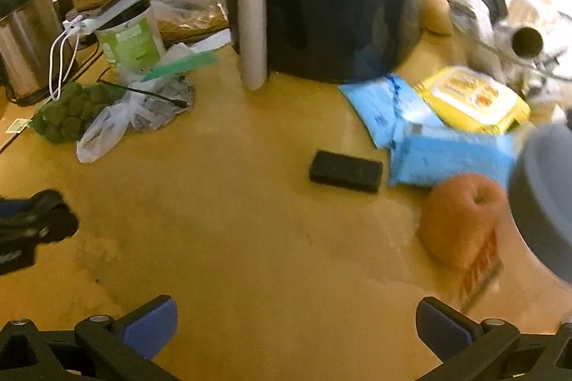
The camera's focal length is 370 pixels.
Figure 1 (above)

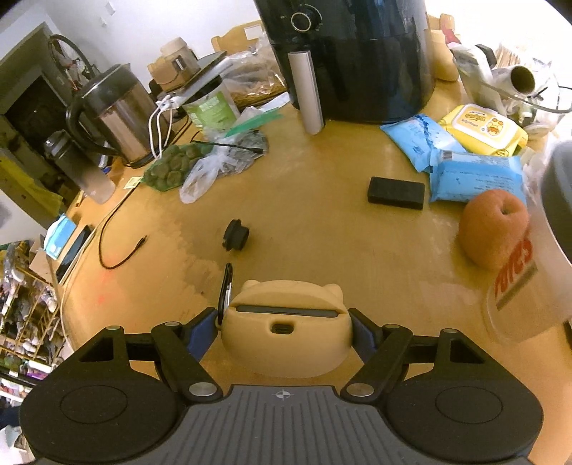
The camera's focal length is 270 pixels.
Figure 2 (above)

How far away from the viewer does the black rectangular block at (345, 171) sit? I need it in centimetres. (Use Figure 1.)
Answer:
About 34.7 cm
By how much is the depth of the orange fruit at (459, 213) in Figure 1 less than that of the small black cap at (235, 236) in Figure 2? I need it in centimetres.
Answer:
5.8 cm
